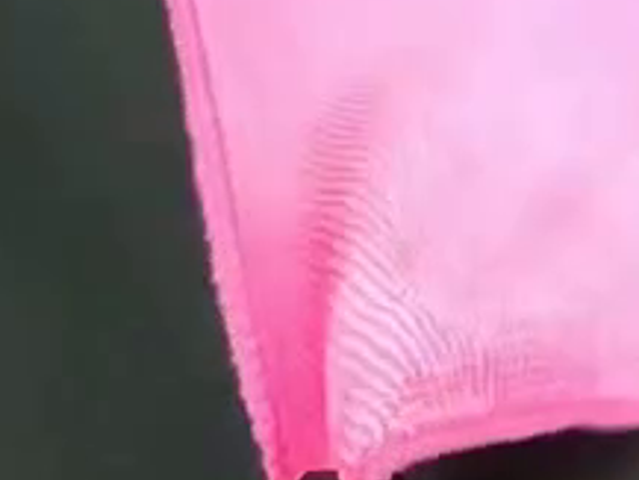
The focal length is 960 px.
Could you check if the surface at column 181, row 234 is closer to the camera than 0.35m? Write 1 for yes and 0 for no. 1
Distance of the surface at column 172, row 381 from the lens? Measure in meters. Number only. 0.265
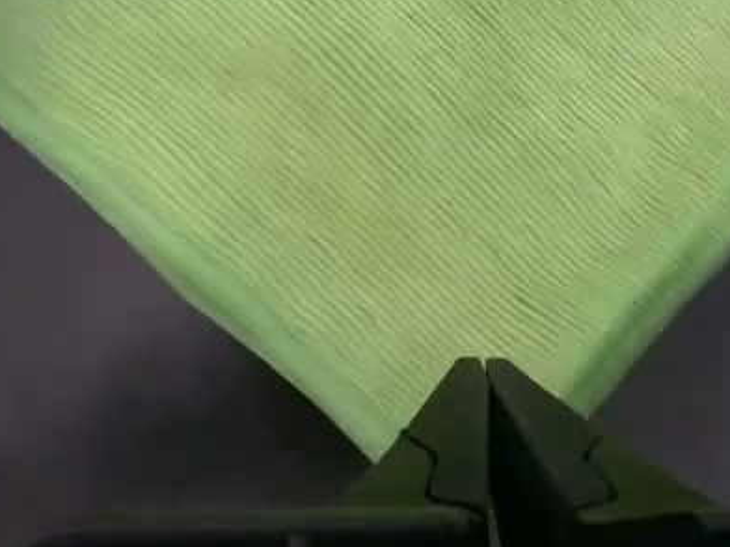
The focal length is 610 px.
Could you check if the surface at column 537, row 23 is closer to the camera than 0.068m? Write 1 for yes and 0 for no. 0
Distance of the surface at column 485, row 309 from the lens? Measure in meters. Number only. 0.141
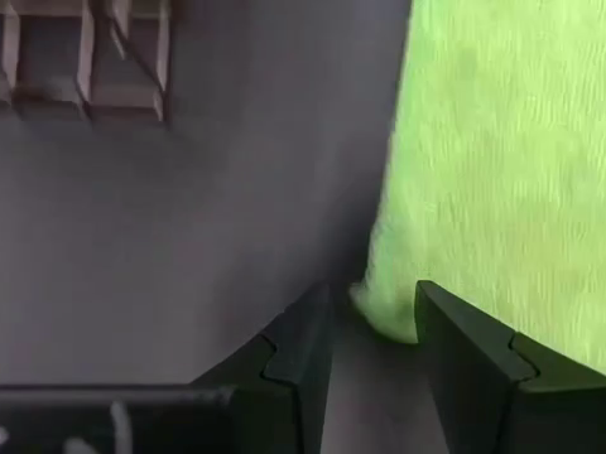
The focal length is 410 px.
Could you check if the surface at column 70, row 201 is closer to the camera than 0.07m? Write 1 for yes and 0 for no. 0
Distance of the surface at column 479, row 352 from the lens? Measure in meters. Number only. 0.066
